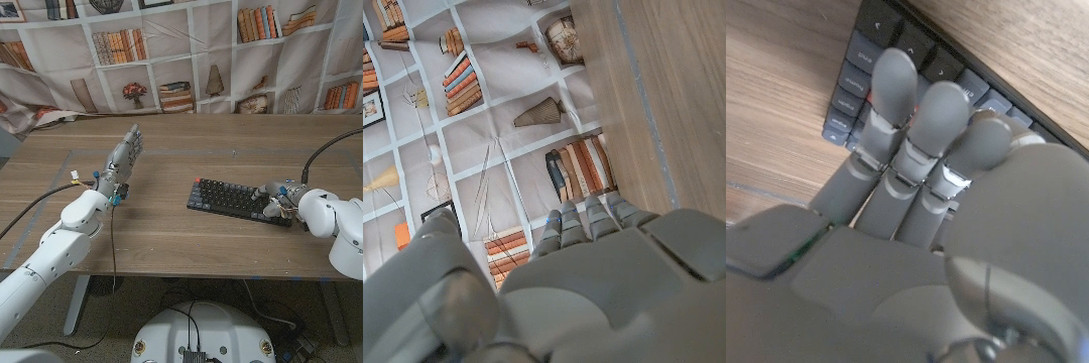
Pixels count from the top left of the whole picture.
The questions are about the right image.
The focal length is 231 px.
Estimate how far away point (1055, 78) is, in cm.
14.0
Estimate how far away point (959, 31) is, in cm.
12.6
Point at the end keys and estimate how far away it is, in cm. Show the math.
Pixel: (869, 51)
Endpoints: (854, 65), (870, 41)
Apparent size = sqrt((870 - 854)^2 + (65 - 41)^2) = 29 px
Real size ≈ 1.5 cm
Depth = focal length * real size / apparent size = 231 * 1.5 / 29 = 11.9 cm
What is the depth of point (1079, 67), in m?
0.133
